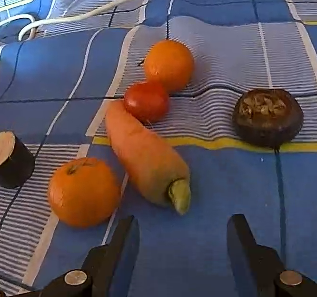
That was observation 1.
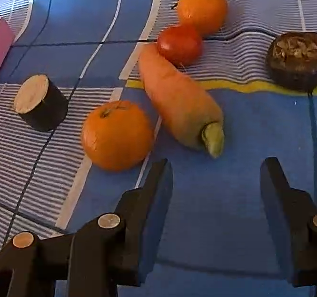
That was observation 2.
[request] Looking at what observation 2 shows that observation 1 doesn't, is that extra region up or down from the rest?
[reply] down
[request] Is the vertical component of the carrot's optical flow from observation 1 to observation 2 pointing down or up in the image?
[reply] up
